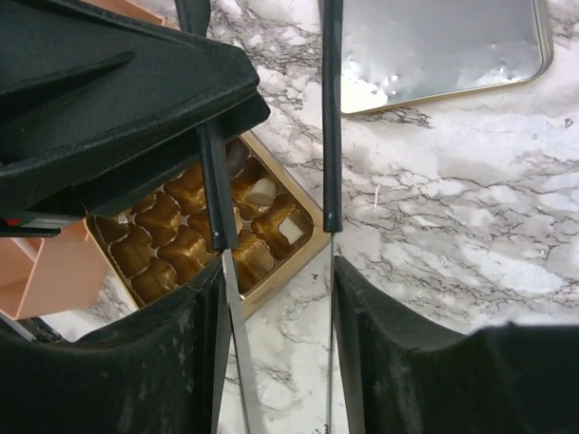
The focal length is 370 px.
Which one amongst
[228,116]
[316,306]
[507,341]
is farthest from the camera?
[316,306]

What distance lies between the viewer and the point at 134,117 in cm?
10.7

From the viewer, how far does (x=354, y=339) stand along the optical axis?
95 mm

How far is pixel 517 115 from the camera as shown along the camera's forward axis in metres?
0.30

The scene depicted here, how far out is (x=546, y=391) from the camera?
0.097 ft

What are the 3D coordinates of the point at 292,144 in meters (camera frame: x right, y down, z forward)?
(0.003, -0.071, 0.367)

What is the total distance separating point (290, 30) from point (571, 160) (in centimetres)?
28.1

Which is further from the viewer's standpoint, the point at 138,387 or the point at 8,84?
the point at 8,84

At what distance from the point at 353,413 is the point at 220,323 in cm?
5.1

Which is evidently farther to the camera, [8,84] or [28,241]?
[28,241]

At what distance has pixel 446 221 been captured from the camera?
1.027 ft

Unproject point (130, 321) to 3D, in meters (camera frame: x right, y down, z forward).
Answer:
(-0.036, 0.024, 0.085)

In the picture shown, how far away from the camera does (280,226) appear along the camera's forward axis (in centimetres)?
32.1

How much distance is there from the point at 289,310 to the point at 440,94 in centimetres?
23.7

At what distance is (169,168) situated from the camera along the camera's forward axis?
14.0 cm

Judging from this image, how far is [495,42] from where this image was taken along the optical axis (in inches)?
12.19

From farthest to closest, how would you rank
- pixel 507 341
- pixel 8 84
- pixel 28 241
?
pixel 28 241 → pixel 8 84 → pixel 507 341

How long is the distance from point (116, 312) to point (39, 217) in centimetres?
33.8

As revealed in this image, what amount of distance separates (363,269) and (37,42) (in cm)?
28.3

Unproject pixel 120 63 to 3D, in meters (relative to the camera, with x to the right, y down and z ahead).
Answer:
(-0.048, -0.044, 0.107)

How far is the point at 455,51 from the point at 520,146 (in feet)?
0.33

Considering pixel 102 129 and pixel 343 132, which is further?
pixel 343 132

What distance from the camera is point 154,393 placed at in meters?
0.07
